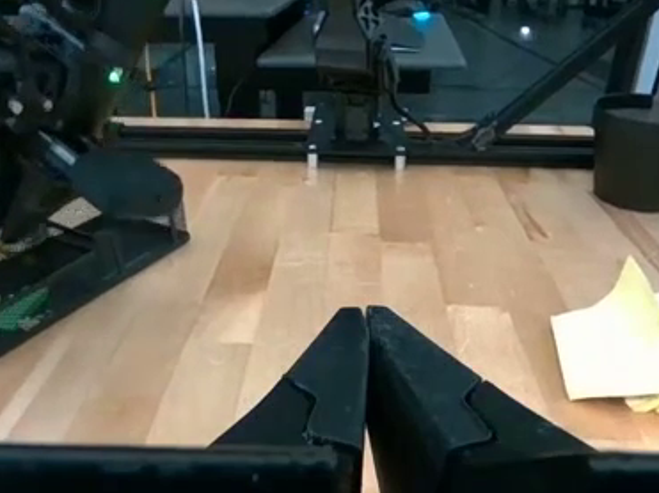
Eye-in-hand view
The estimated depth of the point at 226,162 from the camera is 28.0 in.
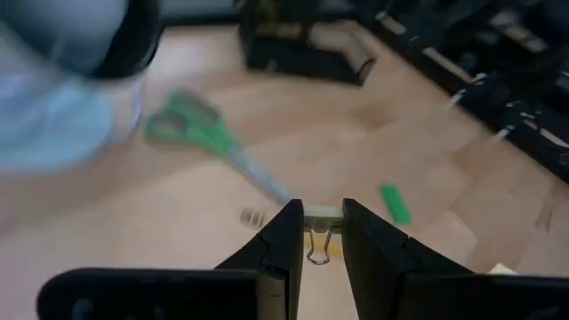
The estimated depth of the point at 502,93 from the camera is 21.2 in.
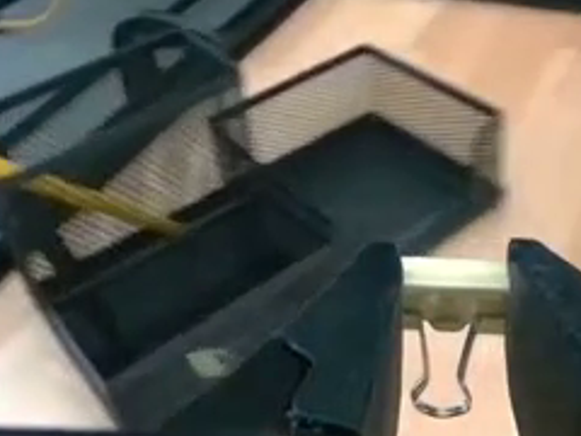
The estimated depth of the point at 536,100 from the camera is 17.6 in.
